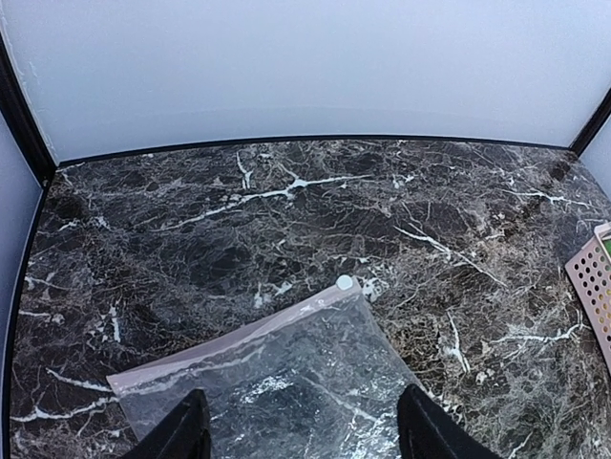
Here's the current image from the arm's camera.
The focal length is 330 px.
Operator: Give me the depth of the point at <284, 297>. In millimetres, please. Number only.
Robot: 323
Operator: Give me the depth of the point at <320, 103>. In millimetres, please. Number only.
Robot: 460
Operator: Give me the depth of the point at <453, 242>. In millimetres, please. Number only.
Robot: 390
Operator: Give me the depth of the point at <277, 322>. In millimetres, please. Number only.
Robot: 307
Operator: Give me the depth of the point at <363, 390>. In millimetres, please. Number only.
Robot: 274
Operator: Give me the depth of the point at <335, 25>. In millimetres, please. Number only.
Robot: 363
